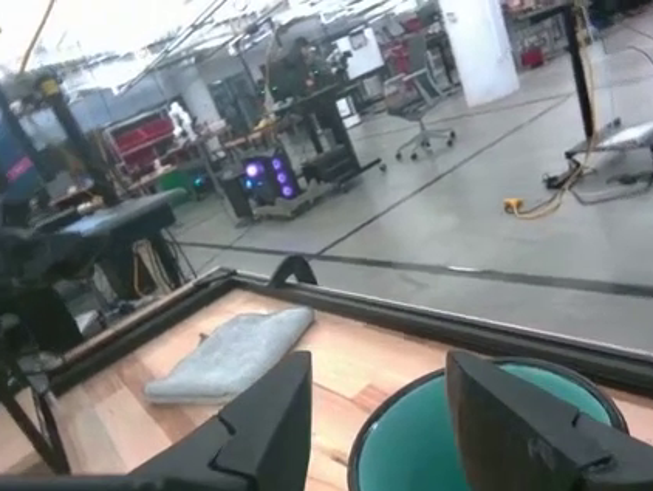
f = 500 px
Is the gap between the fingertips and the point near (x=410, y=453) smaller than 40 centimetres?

yes

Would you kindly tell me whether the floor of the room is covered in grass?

No, it isn't.

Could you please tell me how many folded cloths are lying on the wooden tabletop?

Just one.

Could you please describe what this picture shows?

A gripper's dark fingers reach over a wooden tabletop holding a folded grey-blue cloth and a green, dark-rimmed round dish, with a cluttered workshop in the background.

